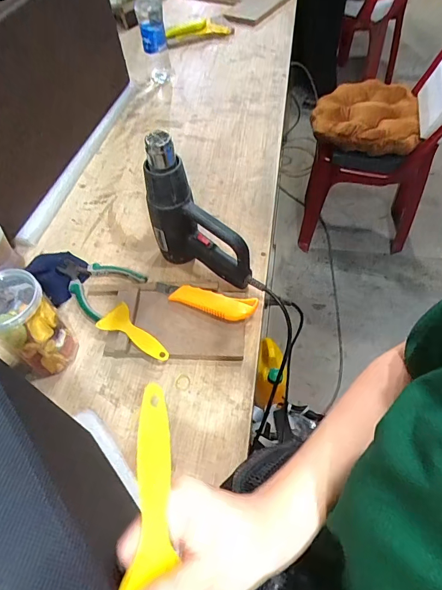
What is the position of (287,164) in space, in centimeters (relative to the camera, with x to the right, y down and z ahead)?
(37.5, -74.1, 225.6)

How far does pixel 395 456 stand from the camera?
0.668 feet

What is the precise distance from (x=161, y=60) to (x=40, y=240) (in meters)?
0.642

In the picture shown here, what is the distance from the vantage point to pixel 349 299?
5.529 feet

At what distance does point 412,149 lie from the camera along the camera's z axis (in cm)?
139.3

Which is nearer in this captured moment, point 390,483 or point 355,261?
point 390,483

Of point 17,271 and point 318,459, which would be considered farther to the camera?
point 17,271

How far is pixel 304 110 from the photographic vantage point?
2.634 metres

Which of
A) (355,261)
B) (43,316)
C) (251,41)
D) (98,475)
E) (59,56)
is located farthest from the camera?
(355,261)

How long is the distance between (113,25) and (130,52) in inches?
7.19

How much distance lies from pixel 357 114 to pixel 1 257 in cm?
131.9

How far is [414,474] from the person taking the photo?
187mm

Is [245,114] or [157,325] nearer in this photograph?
[157,325]

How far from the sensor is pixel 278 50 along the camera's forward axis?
45.50 inches

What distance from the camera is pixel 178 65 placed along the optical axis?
110.8cm

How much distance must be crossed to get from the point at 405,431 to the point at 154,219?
0.484 m

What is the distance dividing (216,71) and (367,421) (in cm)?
108.3

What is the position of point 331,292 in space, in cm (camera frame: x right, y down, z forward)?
(47.3, -0.8, 169.6)

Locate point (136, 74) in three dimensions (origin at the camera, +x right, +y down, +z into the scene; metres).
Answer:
(-0.228, -0.593, 1.063)

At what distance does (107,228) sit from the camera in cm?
75.1

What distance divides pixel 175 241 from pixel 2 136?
81.3cm

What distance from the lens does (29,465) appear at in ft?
0.733

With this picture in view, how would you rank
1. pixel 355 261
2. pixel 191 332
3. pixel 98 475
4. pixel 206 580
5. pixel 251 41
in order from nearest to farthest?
pixel 206 580, pixel 98 475, pixel 191 332, pixel 251 41, pixel 355 261
